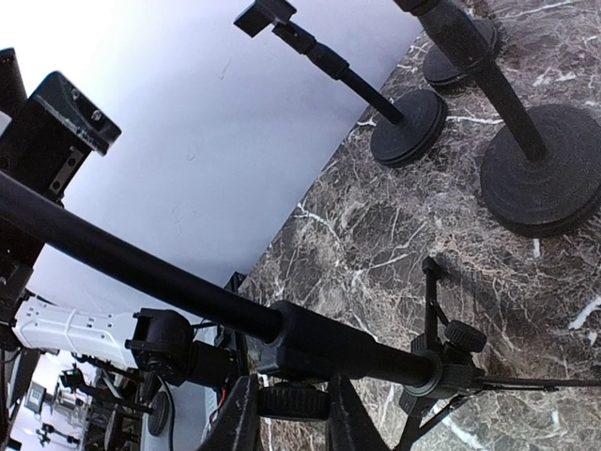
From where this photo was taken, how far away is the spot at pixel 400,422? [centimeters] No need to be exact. 20 cm
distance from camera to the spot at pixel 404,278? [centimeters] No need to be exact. 26 cm
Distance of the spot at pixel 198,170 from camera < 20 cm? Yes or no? No
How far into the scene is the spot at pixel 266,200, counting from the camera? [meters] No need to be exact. 0.56 m
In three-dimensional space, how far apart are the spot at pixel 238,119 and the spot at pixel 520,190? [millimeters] 419 mm
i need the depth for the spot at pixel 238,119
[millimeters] 491 mm
